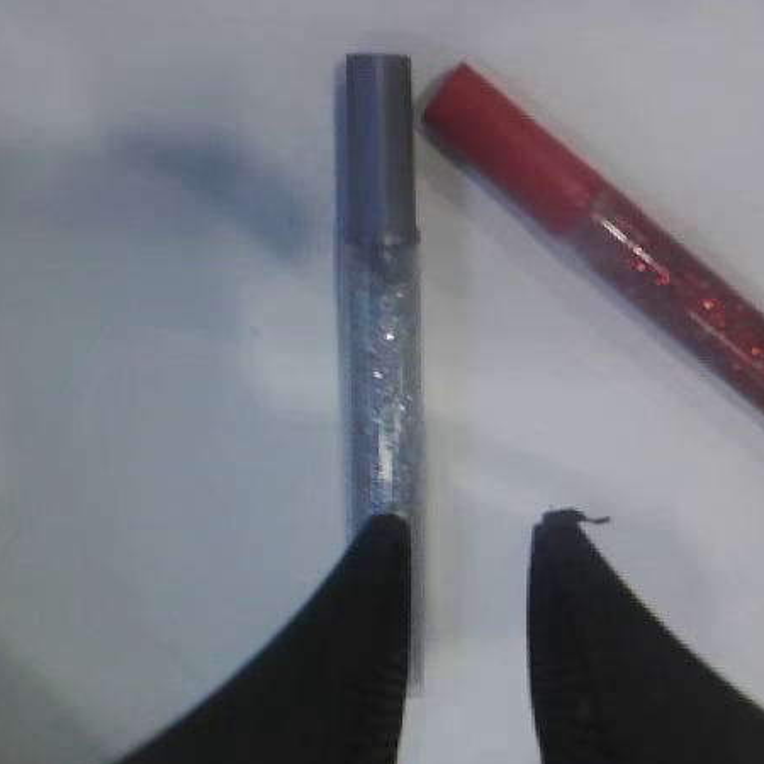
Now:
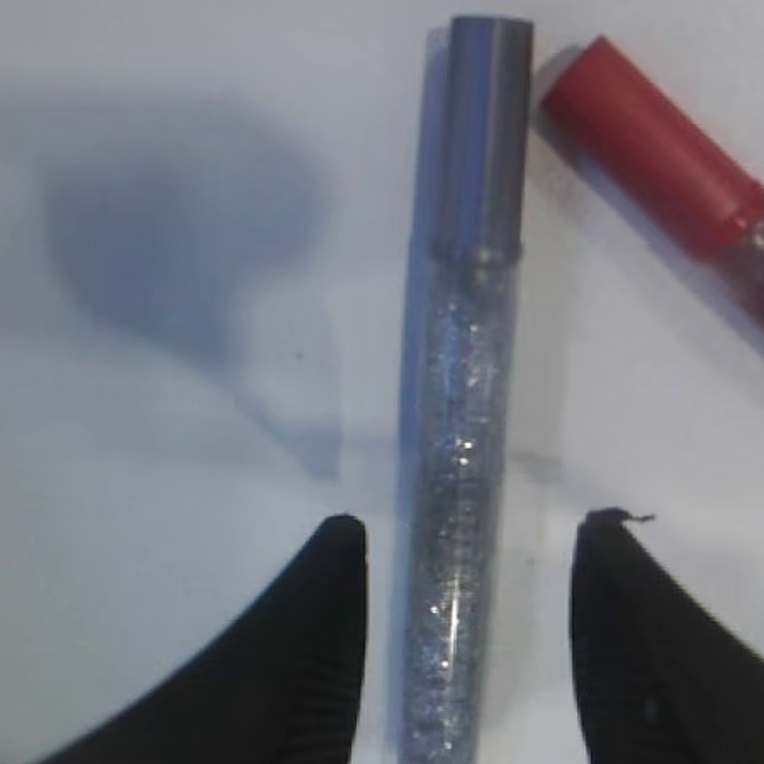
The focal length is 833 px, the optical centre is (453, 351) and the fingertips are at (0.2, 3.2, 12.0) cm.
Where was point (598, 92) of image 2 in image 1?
[464, 107]
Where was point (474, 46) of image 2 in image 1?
[363, 80]
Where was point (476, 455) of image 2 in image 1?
[395, 402]
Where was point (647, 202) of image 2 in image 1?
[511, 190]
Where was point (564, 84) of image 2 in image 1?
[439, 101]
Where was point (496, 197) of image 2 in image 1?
[392, 194]
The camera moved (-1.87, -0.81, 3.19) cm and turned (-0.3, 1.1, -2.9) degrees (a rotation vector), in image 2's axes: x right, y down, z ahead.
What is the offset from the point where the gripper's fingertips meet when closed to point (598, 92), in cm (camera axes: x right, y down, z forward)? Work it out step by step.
Match in image 1: (464, 107)
Lens distortion: small
Corrected for the turn = (464, 107) rotated by (0.3, -1.1, 2.9) degrees = (460, 103)
Shift in x = 460 - 598 = -138 px
Pixels from centre = 460 - 453 = 7 px
Depth = (focal length * move right - pixels from centre * move ahead) / shift = (833 * (-1.87) - 7 * 3.19) / (-138) = (-1557.71 - 22.33) / (-138) = -1580.04 / (-138) = 11.4 cm
Right of the camera = (x - centre x) * depth / focal length = (598 - 453) * 11.4 / 833 = 2.0 cm
Down from the camera = (y - centre y) * depth / focal length = (92 - 351) * 11.4 / 833 = -3.5 cm
Offset = (right, down, depth) - fingertips = (2.0, -3.5, 11.4) - (0.2, 3.2, 12.0) = (1.8, -6.7, -0.6) cm
Between the fingers? no
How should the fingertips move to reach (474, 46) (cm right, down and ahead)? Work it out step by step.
Match in image 1: (363, 80)
Lens distortion: small
Corrected for the turn = (363, 80) rotated by (0.3, -1.1, 2.9) degrees = (361, 70)
Shift in x = 361 - 474 = -113 px
Pixels from centre = 361 - 453 = -92 px
Depth = (focal length * move right - pixels from centre * move ahead) / shift = (833 * (-1.87) - (-92) * 3.19) / (-113) = (-1557.71 - (-293.48)) / (-113) = -1264.23 / (-113) = 11.2 cm
Right of the camera = (x - centre x) * depth / focal length = (474 - 453) * 11.2 / 833 = 0.3 cm
Down from the camera = (y - centre y) * depth / focal length = (46 - 351) * 11.2 / 833 = -4.1 cm
Offset = (right, down, depth) - fingertips = (0.3, -4.1, 11.2) - (0.2, 3.2, 12.0) = (0.1, -7.3, -0.8) cm
Between the fingers? no
